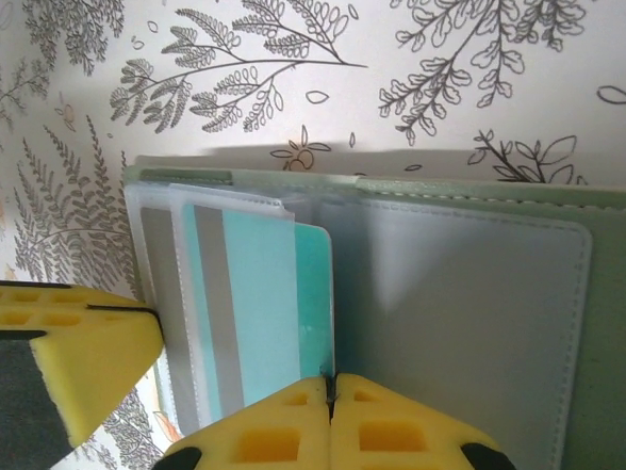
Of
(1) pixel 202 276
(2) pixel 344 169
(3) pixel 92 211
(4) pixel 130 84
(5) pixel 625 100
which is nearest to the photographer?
(5) pixel 625 100

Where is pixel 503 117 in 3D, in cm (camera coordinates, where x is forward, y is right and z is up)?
(7.7, 3.6, 2.2)

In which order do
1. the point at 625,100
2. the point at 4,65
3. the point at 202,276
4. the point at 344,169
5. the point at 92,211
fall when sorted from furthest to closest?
the point at 4,65 → the point at 92,211 → the point at 202,276 → the point at 344,169 → the point at 625,100

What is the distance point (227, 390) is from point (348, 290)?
0.184ft

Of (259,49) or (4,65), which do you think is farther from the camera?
(4,65)

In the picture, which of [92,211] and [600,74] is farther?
[92,211]

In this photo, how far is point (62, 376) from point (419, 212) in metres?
0.105

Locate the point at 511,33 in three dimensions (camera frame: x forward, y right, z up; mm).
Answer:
(73, 36, 36)

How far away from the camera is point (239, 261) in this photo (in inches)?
4.24

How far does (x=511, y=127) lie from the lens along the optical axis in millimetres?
76

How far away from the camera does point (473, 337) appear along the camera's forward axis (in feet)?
0.276

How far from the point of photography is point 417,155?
89 millimetres

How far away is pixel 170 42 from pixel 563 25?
11.0 centimetres

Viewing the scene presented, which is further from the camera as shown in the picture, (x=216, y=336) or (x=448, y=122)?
(x=216, y=336)

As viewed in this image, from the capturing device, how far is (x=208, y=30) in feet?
0.394

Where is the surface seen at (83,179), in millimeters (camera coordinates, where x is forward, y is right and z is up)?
(185, -101, 24)

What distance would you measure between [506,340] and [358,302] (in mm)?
34

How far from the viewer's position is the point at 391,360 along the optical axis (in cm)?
9.9

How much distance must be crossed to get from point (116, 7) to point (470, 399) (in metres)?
0.163

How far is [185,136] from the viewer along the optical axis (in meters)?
0.136

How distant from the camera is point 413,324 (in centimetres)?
9.2

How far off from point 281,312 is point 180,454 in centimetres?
4.5

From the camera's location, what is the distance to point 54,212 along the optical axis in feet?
0.692
